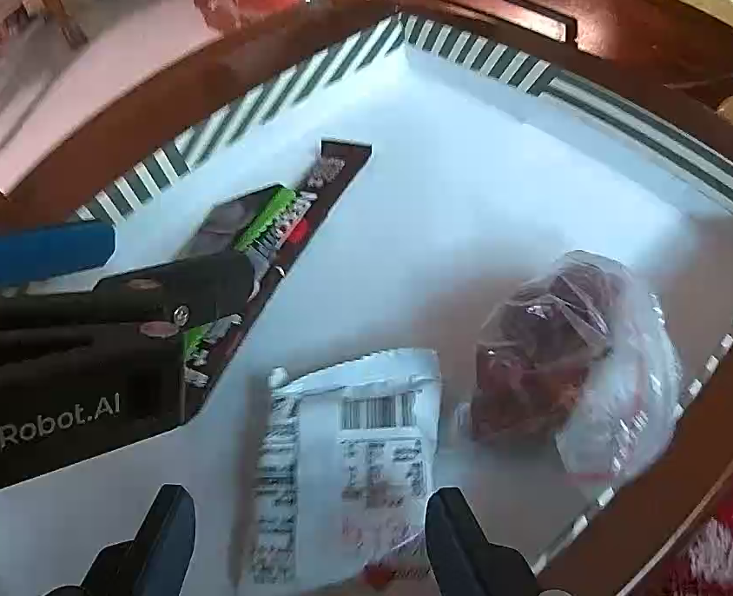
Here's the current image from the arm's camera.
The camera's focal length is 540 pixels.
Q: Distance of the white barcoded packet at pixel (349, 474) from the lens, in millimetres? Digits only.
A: 143
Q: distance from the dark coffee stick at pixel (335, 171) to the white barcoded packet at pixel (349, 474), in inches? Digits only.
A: 5.6
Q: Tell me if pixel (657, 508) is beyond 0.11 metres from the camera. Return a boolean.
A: true
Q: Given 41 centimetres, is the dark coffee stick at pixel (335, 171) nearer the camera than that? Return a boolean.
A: true
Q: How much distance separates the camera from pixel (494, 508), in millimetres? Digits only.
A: 146
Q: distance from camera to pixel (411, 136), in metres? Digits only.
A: 0.250
